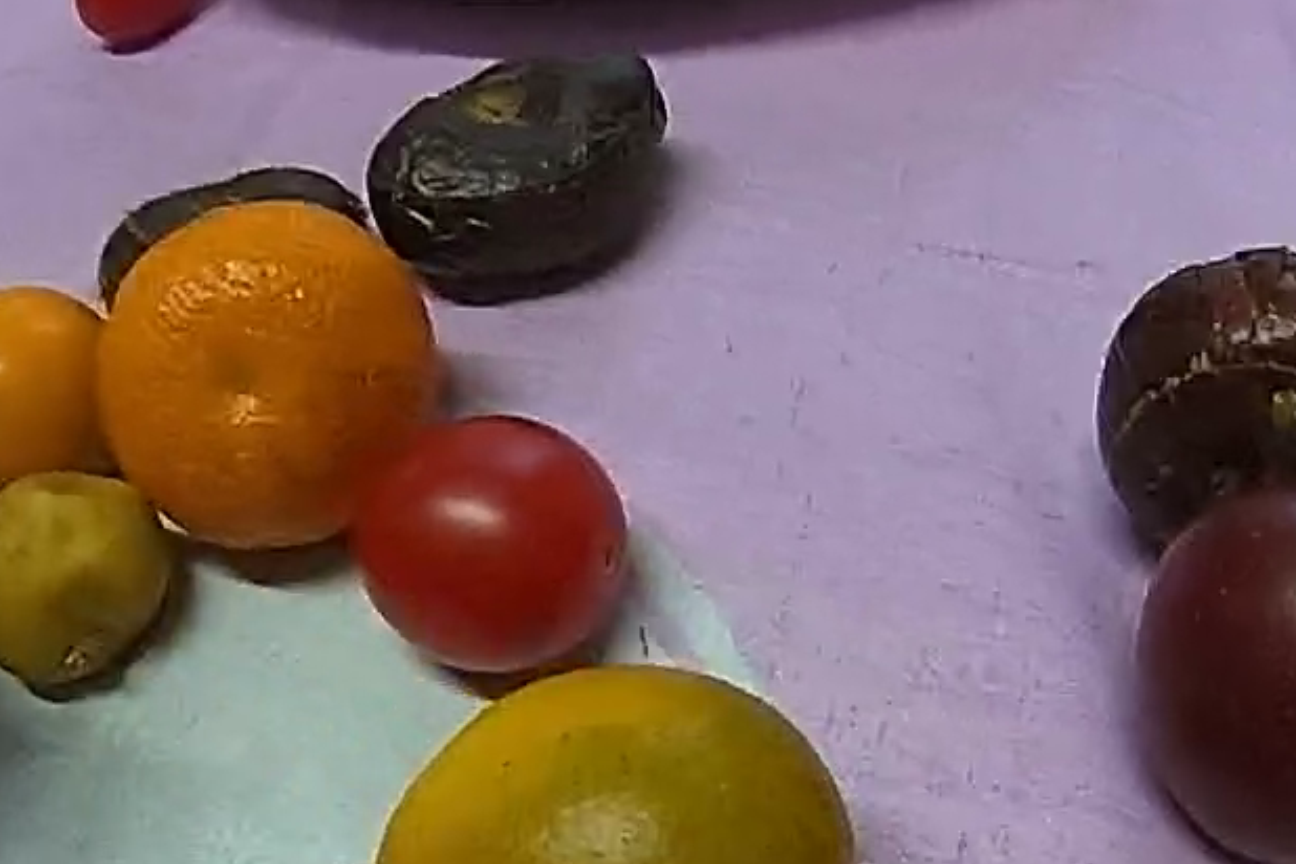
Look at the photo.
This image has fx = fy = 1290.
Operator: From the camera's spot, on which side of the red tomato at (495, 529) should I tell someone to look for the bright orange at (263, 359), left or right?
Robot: left
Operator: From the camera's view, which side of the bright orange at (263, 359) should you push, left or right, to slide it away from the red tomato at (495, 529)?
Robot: right
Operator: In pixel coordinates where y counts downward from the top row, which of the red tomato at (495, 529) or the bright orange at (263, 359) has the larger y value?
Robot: the red tomato
